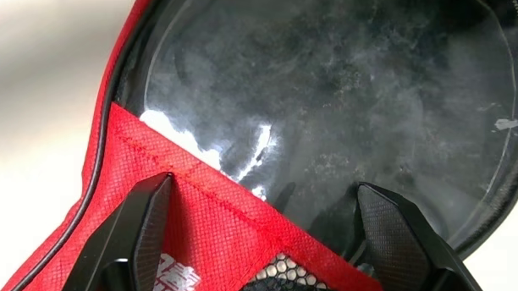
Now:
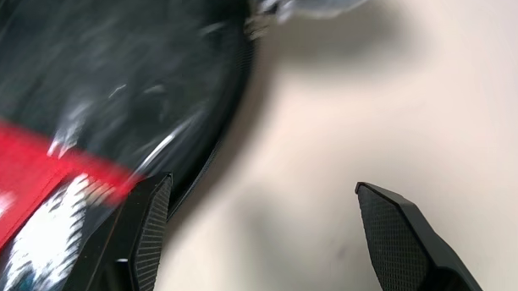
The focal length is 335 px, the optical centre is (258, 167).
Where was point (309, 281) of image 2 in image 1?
out of view
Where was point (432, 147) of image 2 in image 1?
out of view
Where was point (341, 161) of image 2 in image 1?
out of view
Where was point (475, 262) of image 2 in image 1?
out of view
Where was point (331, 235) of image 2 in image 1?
out of view
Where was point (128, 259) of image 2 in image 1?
on the gripper
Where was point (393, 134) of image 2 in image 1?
out of view
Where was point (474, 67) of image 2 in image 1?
out of view
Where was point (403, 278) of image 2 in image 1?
on the gripper
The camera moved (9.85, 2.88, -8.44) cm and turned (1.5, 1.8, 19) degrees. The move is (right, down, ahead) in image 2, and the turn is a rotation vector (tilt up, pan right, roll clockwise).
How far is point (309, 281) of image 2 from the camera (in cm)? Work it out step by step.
In image 1: out of view, so can't triangulate
Depth ≈ 21.6 cm
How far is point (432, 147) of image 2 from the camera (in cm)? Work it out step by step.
In image 1: out of view, so can't triangulate
Depth ≈ 21.7 cm
